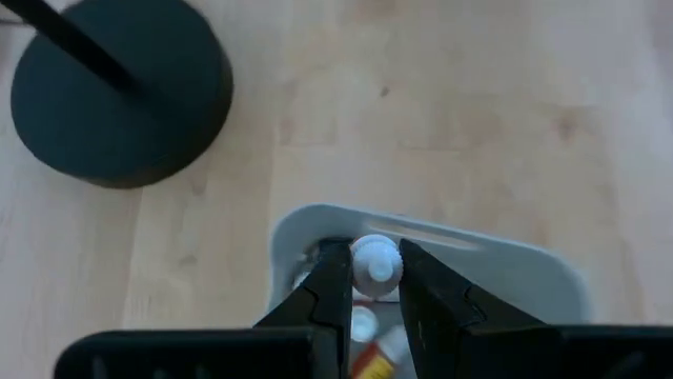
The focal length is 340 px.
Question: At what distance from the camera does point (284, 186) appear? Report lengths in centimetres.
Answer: 23.7

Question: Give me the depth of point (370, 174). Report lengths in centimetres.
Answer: 23.6

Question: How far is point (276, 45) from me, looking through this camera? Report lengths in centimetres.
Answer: 26.5

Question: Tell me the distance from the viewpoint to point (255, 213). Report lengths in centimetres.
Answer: 23.4

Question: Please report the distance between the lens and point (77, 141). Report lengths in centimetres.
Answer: 22.7

